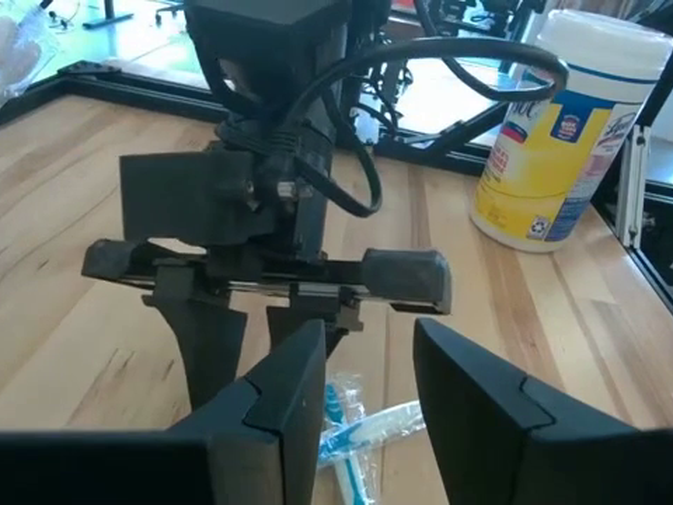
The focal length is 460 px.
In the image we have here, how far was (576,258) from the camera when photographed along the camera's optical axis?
0.47 meters

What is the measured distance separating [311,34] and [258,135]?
0.151ft

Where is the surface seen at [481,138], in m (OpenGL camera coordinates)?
(0.198, 0.155, -0.621)

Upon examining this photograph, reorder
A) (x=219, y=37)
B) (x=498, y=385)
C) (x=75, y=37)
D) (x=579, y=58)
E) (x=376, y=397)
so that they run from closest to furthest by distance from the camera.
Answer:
(x=498, y=385)
(x=219, y=37)
(x=376, y=397)
(x=579, y=58)
(x=75, y=37)

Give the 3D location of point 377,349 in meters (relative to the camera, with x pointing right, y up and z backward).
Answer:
(0.029, -0.070, -0.324)

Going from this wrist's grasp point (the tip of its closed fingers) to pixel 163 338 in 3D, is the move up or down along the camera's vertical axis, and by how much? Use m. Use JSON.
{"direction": "down", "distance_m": 0.037}

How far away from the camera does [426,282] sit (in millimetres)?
174

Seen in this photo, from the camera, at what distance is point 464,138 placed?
58.5cm

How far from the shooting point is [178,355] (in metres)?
0.29

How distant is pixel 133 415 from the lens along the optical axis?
252 mm

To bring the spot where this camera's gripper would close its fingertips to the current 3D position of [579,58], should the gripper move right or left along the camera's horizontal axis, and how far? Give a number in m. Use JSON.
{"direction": "right", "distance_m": 0.188}

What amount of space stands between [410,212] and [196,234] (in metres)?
0.36

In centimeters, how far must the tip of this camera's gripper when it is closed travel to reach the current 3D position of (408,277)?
7.1

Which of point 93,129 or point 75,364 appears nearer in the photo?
point 75,364

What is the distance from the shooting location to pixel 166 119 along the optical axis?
587mm

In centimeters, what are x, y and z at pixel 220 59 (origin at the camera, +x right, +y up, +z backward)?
(-4.6, 7.7, -18.2)

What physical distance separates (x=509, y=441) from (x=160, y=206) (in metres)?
0.14

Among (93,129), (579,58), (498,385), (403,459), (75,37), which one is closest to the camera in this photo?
(498,385)

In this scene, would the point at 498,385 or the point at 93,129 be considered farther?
the point at 93,129

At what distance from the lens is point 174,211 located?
164mm

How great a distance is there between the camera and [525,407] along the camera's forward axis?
6.4 cm

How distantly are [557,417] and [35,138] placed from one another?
57.9cm

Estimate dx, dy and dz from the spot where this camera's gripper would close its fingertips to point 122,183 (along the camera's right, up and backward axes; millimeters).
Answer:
(-89, 46, -58)

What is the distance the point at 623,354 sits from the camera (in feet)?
1.20

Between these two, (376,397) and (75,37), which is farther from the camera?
(75,37)

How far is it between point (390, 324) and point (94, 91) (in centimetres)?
52.1

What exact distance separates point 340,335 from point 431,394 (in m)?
0.13
